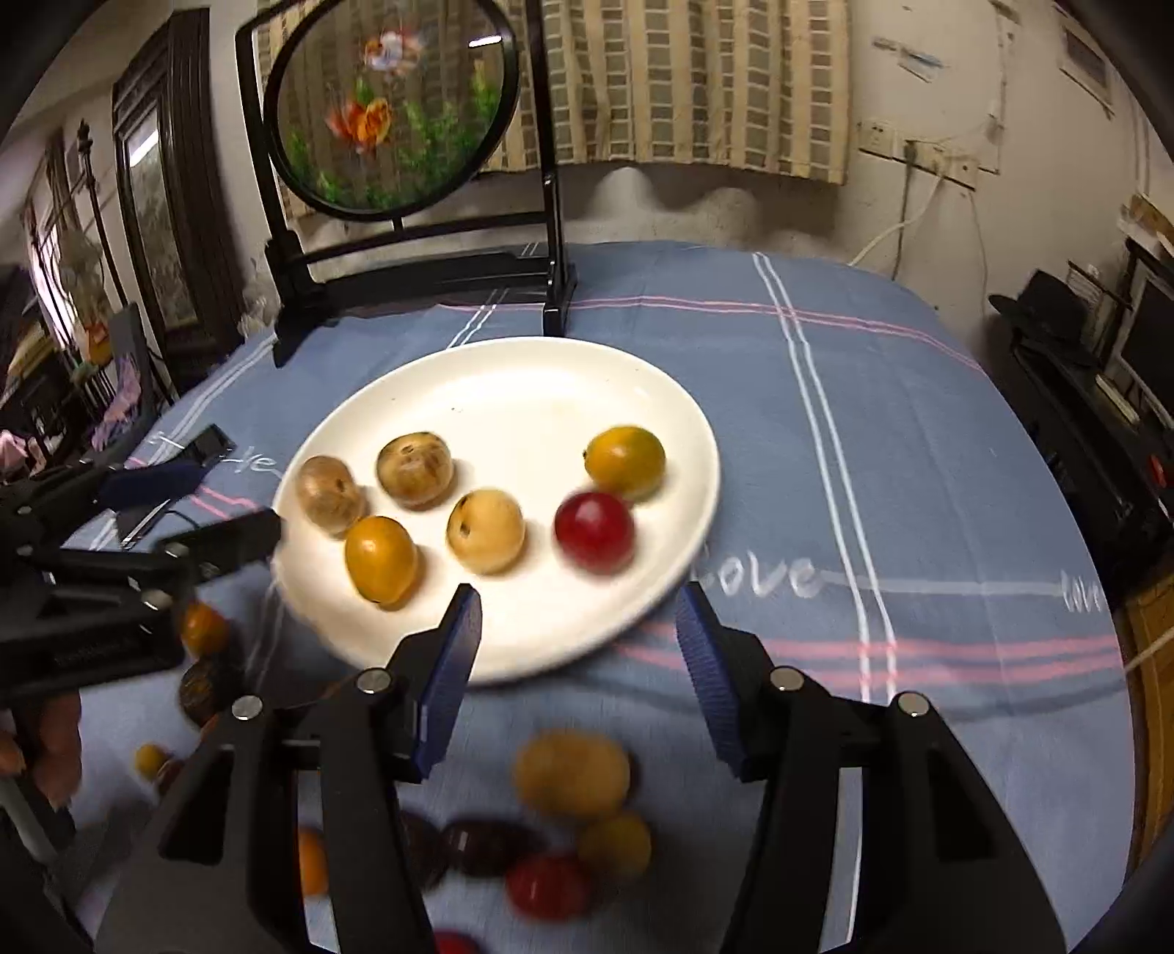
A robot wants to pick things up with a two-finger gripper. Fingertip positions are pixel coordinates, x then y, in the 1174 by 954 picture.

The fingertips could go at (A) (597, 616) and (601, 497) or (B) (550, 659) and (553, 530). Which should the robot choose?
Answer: A

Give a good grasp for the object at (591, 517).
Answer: [[549, 563], [648, 543]]

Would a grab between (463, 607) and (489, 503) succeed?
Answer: Yes

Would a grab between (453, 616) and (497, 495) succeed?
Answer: Yes

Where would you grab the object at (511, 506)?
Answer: [[515, 619], [519, 492]]

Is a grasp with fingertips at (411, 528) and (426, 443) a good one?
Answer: Yes

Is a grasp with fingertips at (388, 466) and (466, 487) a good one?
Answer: Yes

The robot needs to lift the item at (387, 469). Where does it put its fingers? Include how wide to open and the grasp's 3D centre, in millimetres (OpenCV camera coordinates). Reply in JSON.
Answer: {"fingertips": [[372, 508], [470, 455]], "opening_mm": 66, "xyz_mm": [-93, 1, 251]}

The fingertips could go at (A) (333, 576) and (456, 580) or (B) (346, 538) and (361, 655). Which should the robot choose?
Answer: A

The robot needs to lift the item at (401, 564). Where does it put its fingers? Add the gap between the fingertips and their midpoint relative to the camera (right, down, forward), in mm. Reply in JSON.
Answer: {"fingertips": [[346, 611], [435, 536]], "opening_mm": 61, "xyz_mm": [-95, 47, 207]}

